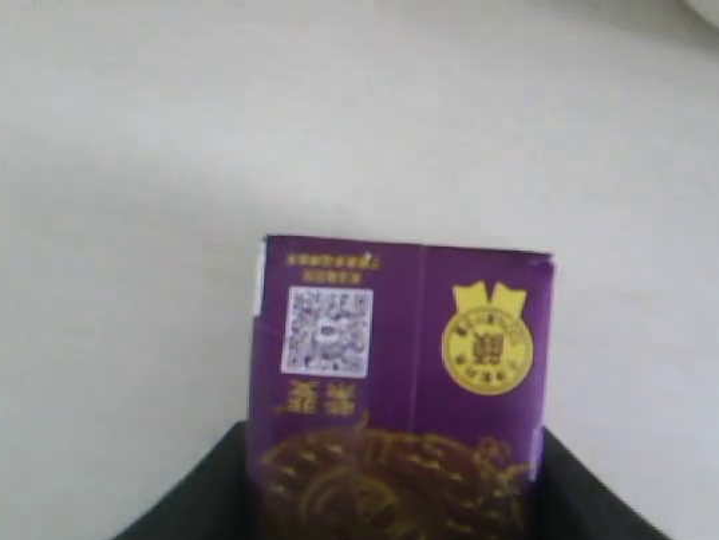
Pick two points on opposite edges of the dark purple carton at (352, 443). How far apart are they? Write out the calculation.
Real size ~ 4.0 cm
Edges: (248, 437), (538, 456)
Size in pixels = sqrt((538 - 248)**2 + (456 - 437)**2) = 291 px
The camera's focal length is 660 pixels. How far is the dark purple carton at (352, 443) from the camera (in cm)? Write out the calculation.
Depth = focal length * real size / size in pixels = 660 * 4.0 / 291 = 9.1 cm
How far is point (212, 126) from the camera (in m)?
0.143
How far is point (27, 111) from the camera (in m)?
0.144
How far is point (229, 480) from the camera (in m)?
0.091
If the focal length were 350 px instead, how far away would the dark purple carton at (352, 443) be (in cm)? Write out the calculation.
Depth = focal length * real size / size in pixels = 350 * 4.0 / 291 = 4.8 cm
